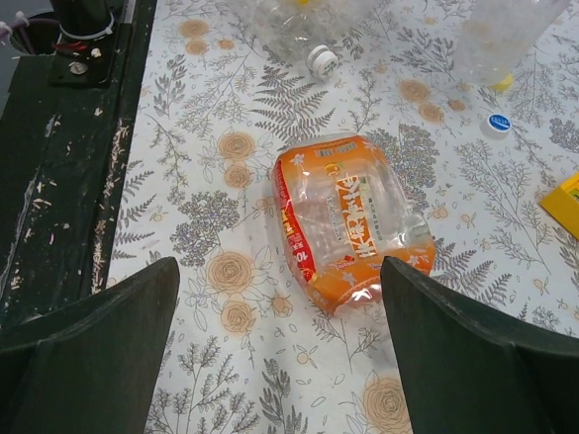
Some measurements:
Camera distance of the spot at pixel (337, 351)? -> 32.4 centimetres
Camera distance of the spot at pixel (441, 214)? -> 40.0 centimetres
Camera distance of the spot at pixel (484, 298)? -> 35.7 centimetres
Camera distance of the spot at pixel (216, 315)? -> 33.1 centimetres
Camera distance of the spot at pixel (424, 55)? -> 52.6 centimetres
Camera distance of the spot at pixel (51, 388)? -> 6.8 centimetres
